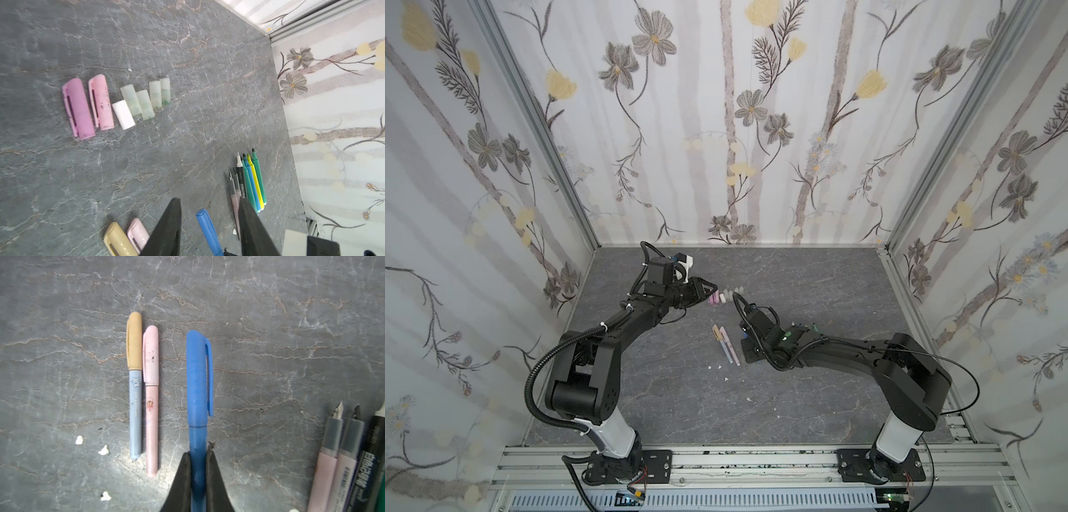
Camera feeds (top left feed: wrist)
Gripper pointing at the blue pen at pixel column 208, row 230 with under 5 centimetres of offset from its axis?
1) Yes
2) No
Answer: 2
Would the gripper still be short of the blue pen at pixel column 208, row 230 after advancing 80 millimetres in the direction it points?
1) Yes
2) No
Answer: 2
